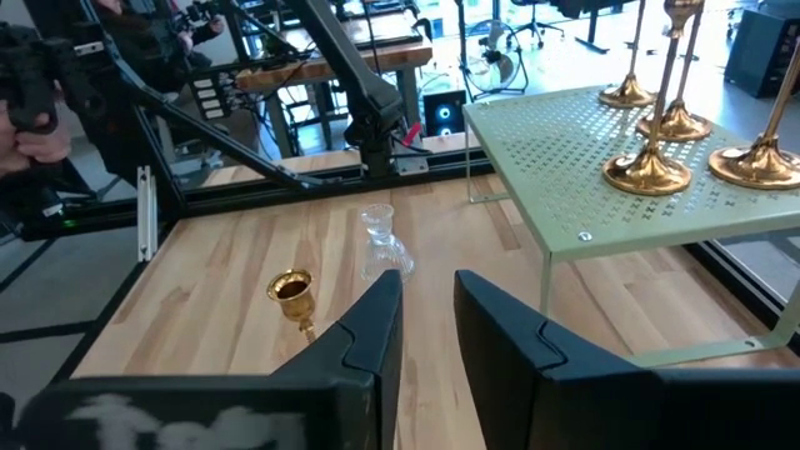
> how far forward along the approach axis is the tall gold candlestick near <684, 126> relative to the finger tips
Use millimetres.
Roughly 306 millimetres.
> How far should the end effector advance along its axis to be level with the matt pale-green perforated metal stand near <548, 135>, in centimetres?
Roughly 35.4 centimetres.
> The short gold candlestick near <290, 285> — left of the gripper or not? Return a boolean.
True
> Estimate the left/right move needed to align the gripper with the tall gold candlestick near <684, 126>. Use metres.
0.269 metres to the right.
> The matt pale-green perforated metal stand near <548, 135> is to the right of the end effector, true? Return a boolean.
True
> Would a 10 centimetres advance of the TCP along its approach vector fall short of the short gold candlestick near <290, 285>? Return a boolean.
True
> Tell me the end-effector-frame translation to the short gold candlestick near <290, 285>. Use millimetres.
88 millimetres to the left, 91 millimetres down, 165 millimetres forward.
